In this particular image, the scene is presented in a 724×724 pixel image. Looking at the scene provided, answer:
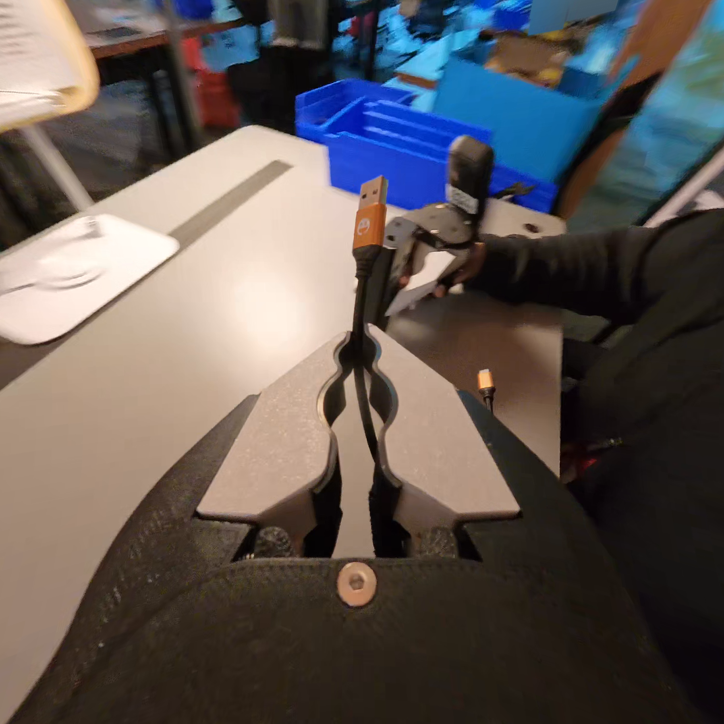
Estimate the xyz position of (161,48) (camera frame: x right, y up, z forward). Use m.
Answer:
(-1.032, 1.603, 1.664)

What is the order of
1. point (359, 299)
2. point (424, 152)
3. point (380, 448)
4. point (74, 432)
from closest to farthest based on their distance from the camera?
point (380, 448) < point (359, 299) < point (74, 432) < point (424, 152)

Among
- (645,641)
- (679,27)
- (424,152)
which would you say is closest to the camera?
(645,641)

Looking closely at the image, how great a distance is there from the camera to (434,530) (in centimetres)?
6.1

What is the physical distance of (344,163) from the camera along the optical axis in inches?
23.94

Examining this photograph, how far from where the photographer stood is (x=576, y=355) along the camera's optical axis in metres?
0.585

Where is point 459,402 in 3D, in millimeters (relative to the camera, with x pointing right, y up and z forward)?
(28, -12, 93)

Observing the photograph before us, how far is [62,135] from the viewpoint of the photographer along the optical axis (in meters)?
2.347

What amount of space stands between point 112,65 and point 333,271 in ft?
6.271

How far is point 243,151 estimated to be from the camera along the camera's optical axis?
69.9 cm

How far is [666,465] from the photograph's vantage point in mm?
289

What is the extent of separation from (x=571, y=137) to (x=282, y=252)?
770mm

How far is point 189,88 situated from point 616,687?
3.038 ft

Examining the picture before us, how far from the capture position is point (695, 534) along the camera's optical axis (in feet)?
0.837

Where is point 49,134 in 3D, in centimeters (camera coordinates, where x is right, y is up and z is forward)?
(-227.0, 164.6, 232.7)

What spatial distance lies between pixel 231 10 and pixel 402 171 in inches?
96.02

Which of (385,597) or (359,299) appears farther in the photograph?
(359,299)

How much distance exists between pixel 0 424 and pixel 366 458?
0.353 metres

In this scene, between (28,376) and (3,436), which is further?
(28,376)

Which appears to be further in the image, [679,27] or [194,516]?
[679,27]

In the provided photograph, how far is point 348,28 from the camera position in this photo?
4.061 metres

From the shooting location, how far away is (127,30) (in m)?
1.507

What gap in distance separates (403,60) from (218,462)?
216.69 inches
